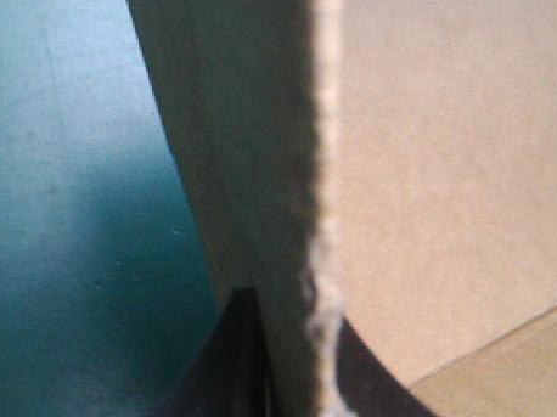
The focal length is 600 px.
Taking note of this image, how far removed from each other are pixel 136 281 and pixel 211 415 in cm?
21.5

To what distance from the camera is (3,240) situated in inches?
10.46

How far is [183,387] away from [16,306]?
0.21 metres

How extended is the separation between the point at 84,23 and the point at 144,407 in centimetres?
18.4

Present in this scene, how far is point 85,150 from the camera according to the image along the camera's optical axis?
11.10 inches

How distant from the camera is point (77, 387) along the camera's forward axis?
0.27 metres

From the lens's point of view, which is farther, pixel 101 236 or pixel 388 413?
pixel 101 236

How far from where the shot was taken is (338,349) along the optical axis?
0.299ft

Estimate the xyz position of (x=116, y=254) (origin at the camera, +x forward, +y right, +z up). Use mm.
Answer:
(281, -75, -21)

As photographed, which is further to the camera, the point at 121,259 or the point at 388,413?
the point at 121,259

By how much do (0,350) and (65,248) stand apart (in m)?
0.05

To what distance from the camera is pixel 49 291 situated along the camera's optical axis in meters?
0.27

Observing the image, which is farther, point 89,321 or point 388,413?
point 89,321

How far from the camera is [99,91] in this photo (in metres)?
0.29

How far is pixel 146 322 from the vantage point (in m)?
0.28

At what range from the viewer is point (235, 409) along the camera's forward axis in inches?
3.03

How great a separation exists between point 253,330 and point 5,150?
21.4 centimetres

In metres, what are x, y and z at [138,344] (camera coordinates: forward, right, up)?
(0.280, -0.064, -0.062)

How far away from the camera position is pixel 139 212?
287 mm

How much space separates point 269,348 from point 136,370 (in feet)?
0.64

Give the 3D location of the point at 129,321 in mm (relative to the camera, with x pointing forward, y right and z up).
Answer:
(280, -68, -52)
